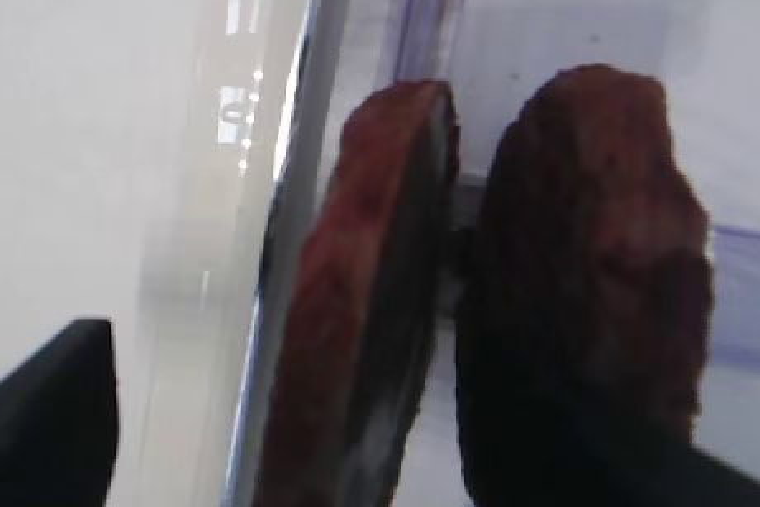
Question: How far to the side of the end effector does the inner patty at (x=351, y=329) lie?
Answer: 0.8 centimeters right

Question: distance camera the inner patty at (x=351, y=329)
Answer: 11.3 centimeters

